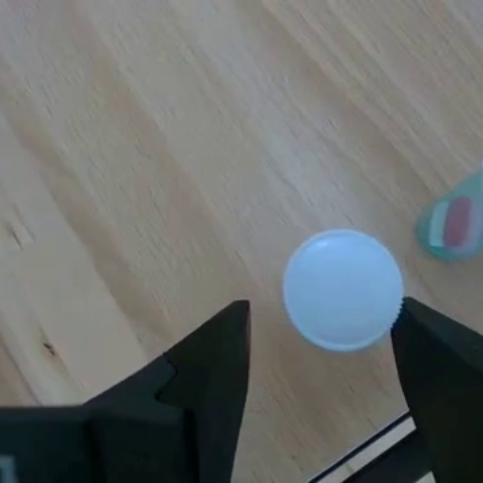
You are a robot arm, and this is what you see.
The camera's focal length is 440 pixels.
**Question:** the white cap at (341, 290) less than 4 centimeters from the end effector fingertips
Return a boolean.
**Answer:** true

